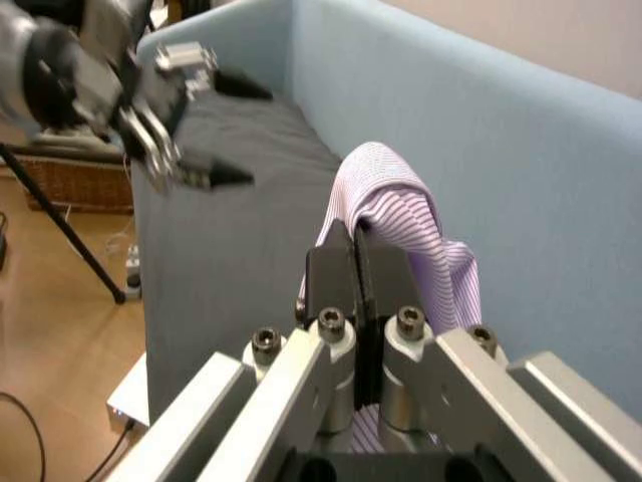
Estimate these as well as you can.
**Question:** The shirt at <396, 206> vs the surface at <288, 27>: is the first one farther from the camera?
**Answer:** no

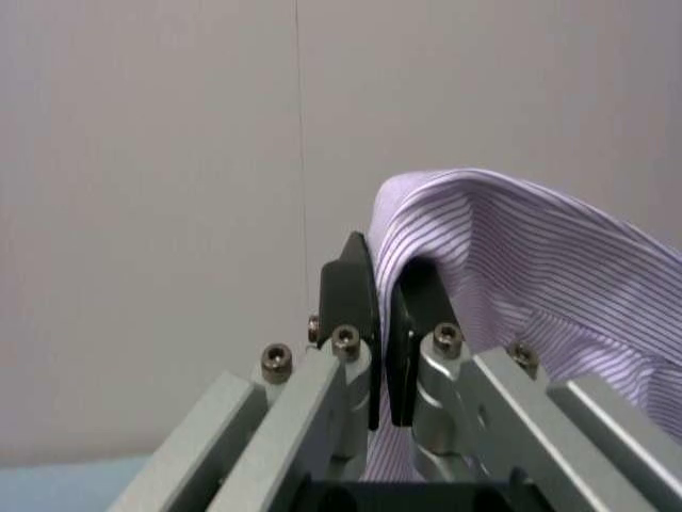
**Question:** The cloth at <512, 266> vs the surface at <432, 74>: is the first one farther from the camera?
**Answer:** no

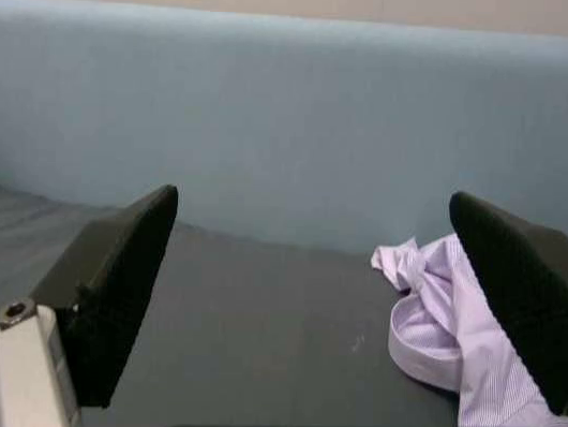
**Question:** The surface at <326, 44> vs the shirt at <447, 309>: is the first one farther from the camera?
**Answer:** yes

